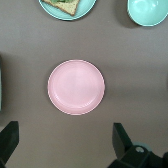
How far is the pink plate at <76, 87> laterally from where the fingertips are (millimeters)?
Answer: 10 mm right
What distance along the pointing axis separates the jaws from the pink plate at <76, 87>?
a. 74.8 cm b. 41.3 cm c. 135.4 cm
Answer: b.
